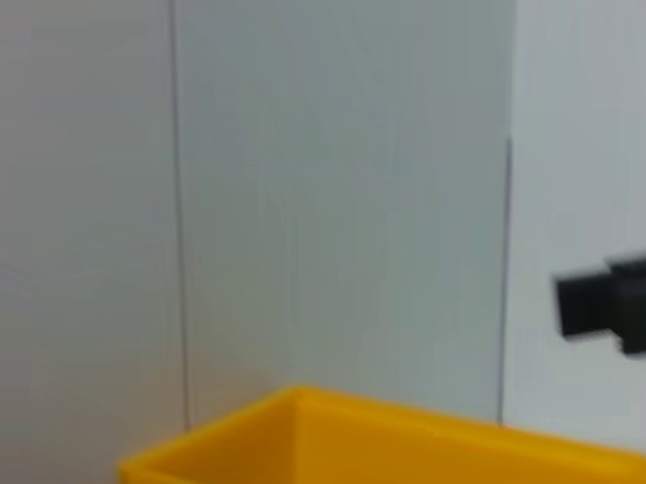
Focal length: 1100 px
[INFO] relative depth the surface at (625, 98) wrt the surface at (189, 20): 309mm
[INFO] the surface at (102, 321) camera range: 443mm
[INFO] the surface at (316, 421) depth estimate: 560mm
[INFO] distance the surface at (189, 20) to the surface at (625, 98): 405mm
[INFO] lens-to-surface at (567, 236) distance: 821mm
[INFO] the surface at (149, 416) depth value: 475mm
